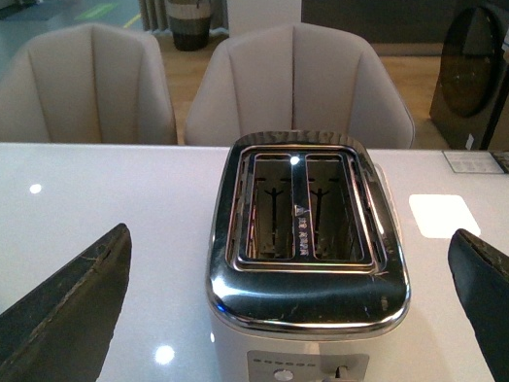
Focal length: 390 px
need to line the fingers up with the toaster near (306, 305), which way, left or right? That's right.
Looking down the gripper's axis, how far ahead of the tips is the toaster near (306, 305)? Still 3.9in.
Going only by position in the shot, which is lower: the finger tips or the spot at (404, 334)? The spot at (404, 334) is lower in the shot.
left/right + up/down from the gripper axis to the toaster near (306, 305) You'd move 1.0in to the right and 6.0in down.
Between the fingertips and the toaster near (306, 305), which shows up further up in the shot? In the shot, the fingertips appear further up.
